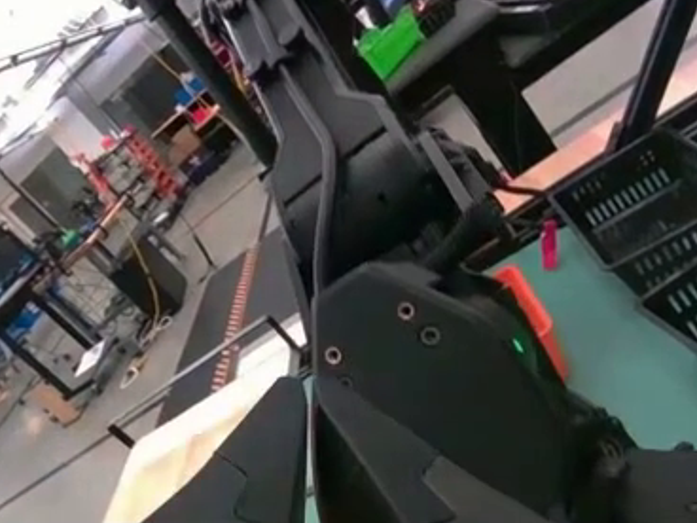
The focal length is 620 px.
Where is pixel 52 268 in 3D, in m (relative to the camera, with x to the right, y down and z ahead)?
(-2.000, 0.039, 3.896)

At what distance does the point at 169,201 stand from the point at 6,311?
1645 millimetres

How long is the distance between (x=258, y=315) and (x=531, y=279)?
249.1 centimetres

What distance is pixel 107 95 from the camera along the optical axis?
4.70 m

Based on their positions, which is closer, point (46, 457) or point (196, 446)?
point (196, 446)

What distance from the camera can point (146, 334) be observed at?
157.15 inches

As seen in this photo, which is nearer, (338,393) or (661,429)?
(338,393)

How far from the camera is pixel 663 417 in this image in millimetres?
433

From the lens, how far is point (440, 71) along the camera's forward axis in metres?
0.93

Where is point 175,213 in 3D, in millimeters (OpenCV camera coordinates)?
(-1417, -396, 4884)

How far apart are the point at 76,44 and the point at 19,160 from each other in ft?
3.40

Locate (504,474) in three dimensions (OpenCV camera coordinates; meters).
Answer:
(0.040, 0.055, 0.164)

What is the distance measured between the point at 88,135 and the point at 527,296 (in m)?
4.77

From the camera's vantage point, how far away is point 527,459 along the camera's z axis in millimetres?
163

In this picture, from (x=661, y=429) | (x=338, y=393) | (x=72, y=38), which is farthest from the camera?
(x=72, y=38)

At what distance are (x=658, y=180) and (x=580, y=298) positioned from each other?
0.13m

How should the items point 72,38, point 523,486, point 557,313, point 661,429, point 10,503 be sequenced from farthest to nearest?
point 72,38
point 10,503
point 557,313
point 661,429
point 523,486

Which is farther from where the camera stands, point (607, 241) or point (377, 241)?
point (607, 241)

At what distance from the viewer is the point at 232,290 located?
11.654 ft

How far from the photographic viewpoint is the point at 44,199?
4.40 metres

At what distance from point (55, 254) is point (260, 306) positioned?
1.78 m

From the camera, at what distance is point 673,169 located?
59.5 centimetres

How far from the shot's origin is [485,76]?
938 millimetres
